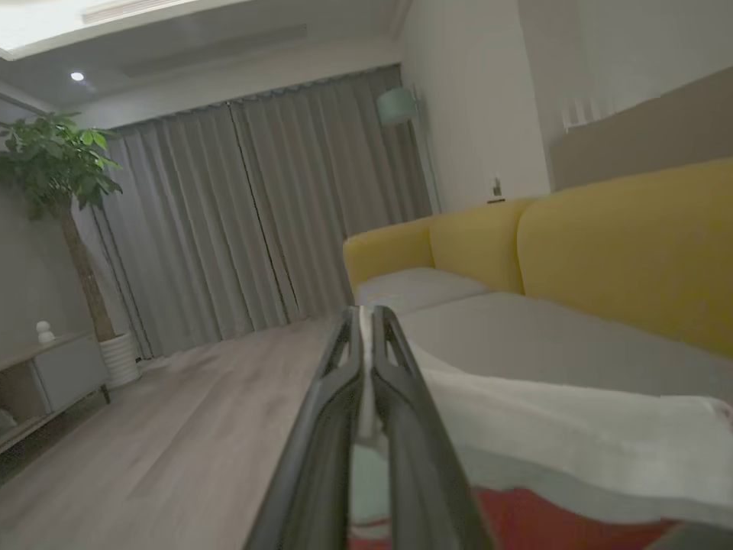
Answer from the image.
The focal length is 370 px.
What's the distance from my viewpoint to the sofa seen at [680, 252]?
739mm

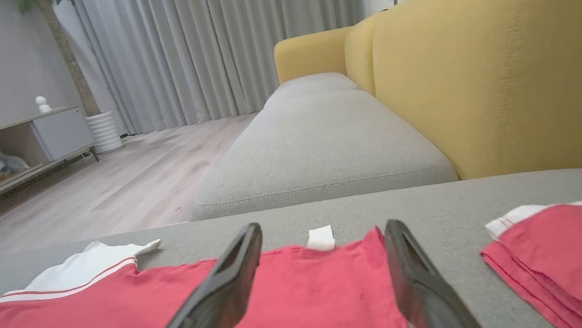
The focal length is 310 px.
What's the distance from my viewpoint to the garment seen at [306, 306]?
227mm

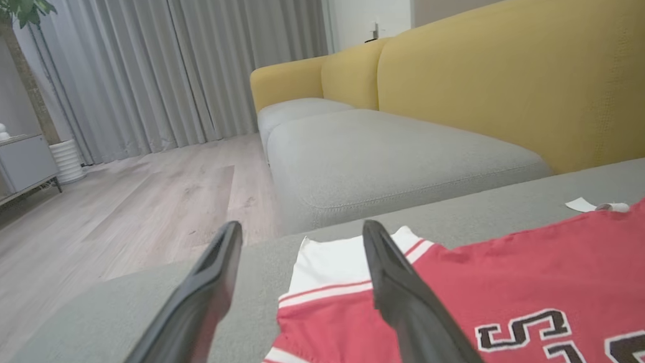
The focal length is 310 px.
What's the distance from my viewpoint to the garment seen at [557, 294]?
229mm

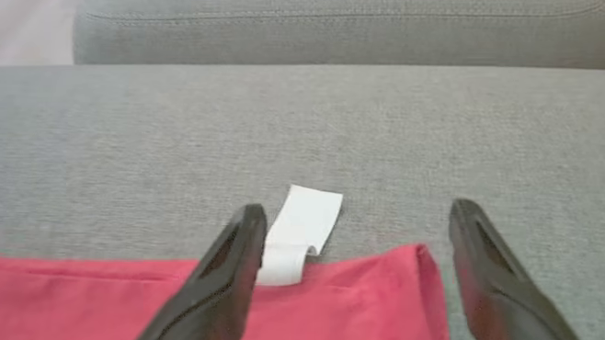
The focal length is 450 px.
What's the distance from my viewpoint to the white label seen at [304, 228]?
195mm

